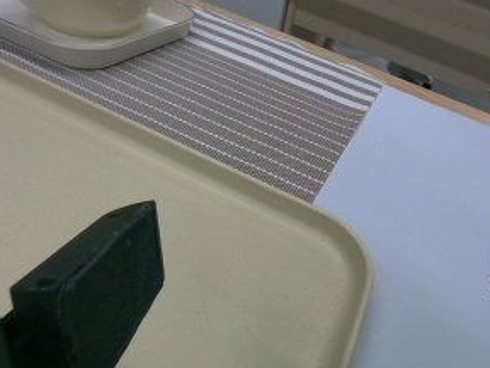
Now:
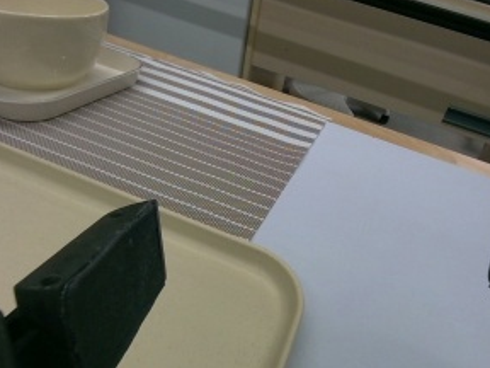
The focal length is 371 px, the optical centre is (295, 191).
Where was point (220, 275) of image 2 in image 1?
[283, 237]
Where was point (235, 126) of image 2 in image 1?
[290, 85]
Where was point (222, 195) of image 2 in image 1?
[280, 155]
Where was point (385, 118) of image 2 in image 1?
[427, 86]
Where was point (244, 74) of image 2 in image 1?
[284, 33]
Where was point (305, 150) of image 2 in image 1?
[362, 113]
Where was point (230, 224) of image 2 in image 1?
[290, 185]
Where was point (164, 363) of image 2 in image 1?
[232, 323]
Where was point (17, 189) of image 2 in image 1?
[80, 137]
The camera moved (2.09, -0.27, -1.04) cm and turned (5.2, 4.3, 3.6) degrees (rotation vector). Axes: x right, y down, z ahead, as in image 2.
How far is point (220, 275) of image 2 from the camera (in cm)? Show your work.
Match in image 1: (283, 237)
Lens distortion: small
Corrected for the turn = (283, 237) rotated by (-5.2, -4.3, -3.6) degrees = (259, 274)
Disparity in x = 259 - 220 = 39 px
Pixels from centre = 259 - 295 = -36 px
Depth = (focal length * move right - pixels from centre * move ahead) / disparity = (371 * 2.09 - (-36) * (-1.04)) / 39 = (775.39 - 37.44) / 39 = 737.95 / 39 = 18.9 cm
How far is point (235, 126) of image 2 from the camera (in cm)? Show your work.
Match in image 1: (290, 85)
Lens distortion: small
Corrected for the turn = (290, 85) rotated by (-5.2, -4.3, -3.6) degrees = (257, 122)
Disparity in x = 257 - 235 = 22 px
Pixels from centre = 257 - 295 = -38 px
Depth = (focal length * move right - pixels from centre * move ahead) / disparity = (371 * 2.09 - (-38) * (-1.04)) / 22 = (775.39 - 39.52) / 22 = 735.87 / 22 = 33.4 cm
